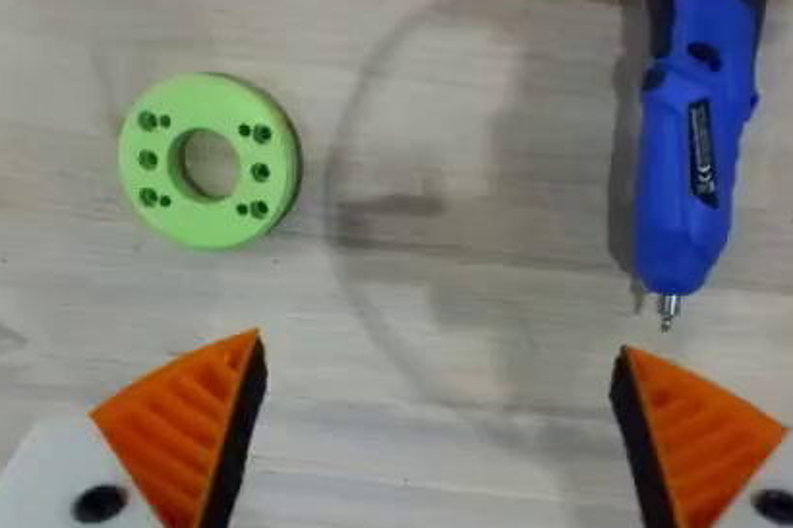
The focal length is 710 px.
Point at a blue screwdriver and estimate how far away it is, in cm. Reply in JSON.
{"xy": [701, 93], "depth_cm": 32.4}
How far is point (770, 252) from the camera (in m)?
0.387
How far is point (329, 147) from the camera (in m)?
0.376
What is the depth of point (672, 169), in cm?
33.4
